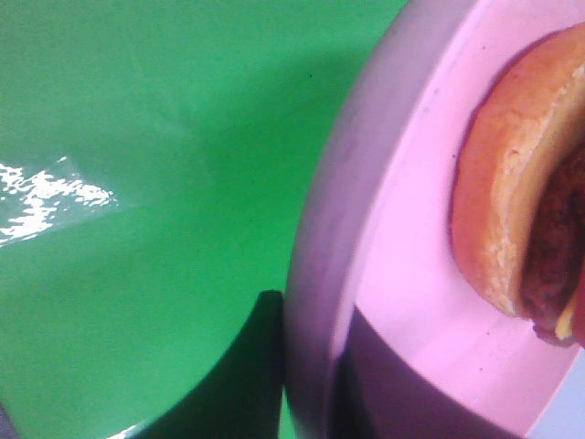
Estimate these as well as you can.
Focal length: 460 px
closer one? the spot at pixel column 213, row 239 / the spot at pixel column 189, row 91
the spot at pixel column 189, row 91

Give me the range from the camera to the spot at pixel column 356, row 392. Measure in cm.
approx. 7.7 centimeters

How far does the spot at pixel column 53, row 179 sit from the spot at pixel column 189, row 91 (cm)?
approx. 7.7 centimeters

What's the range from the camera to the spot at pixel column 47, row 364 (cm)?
approx. 23.9 centimeters

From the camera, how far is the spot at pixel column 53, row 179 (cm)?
approx. 21.2 centimeters

